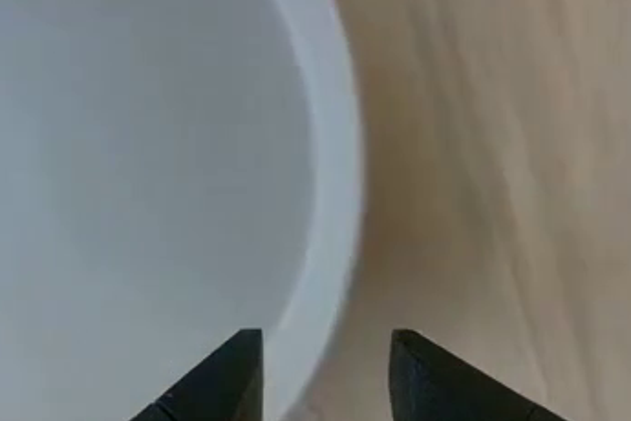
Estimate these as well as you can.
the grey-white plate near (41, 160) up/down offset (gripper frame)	up 1.0 inches
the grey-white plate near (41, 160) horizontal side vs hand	left
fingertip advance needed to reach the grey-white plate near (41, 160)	2.1 inches
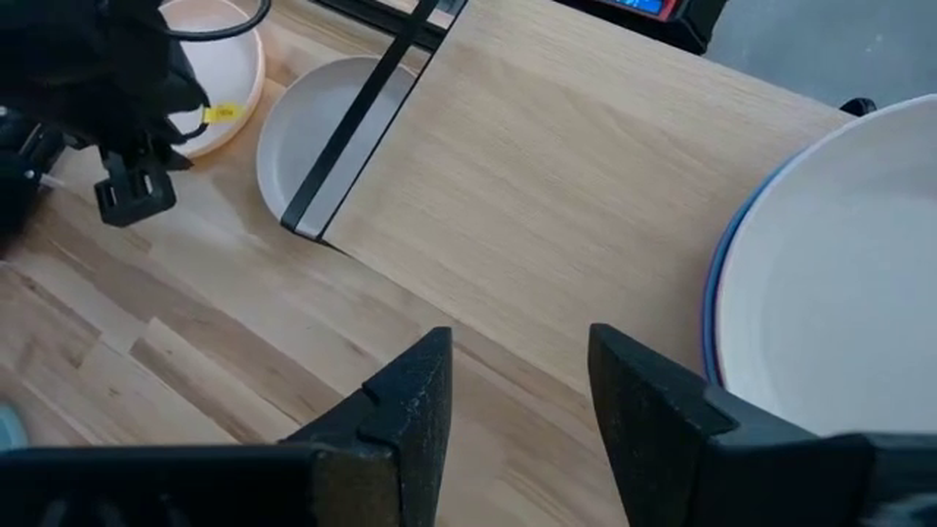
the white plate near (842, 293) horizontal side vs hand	right
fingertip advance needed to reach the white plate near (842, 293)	4.0 inches
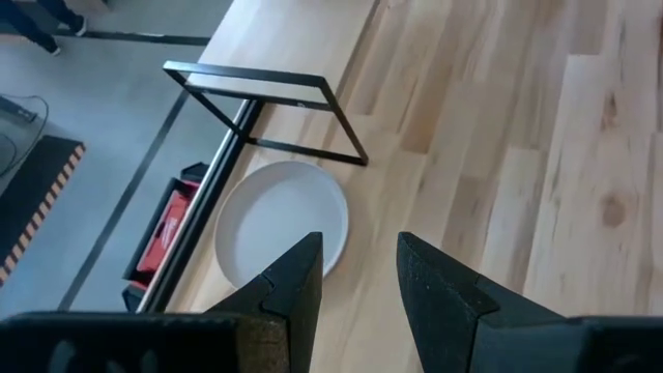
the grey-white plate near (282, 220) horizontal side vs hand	left
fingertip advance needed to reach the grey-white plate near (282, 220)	12.4 inches
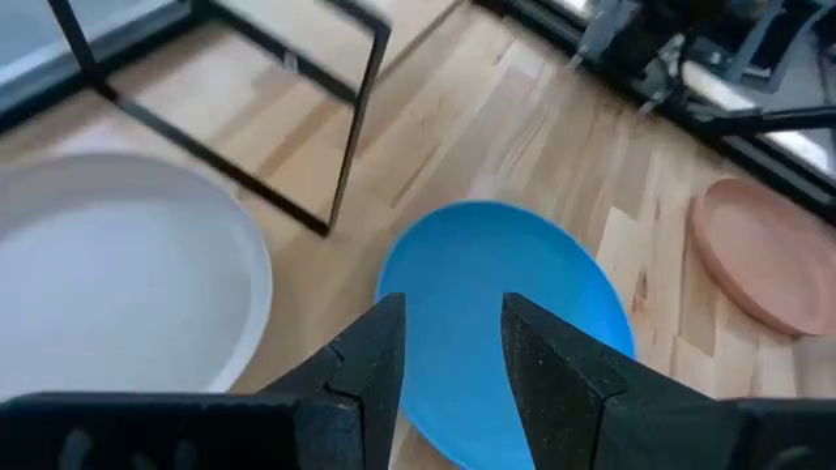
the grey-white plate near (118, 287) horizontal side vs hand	left
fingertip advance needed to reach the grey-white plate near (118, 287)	5.0 inches
